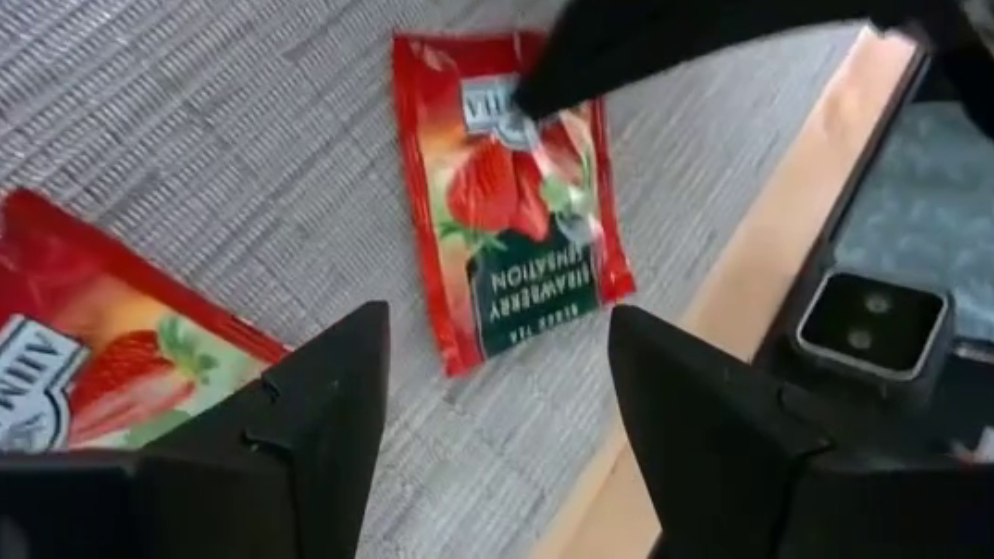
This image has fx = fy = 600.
Does the TCP fall short of the red sachet at x=524, y=269 after 1 in along its heading?
a) No
b) Yes
b

